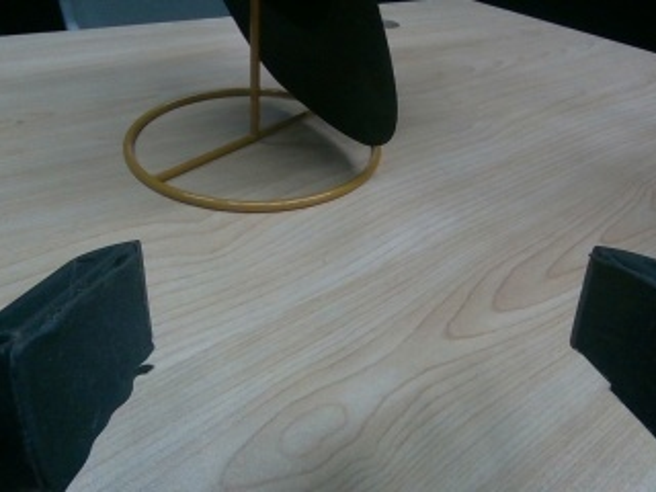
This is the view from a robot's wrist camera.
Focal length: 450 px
<question>What's the range from the camera to the spot at (577,167)?</question>
<answer>11.7 inches or so.</answer>
<question>If I drew a straight line from the spot at (378,396) to the spot at (365,117), how long would it be?</question>
<answer>Roughly 5.4 inches.</answer>
<question>The spot at (601,130) closer than the spot at (519,261)?</question>
<answer>no</answer>
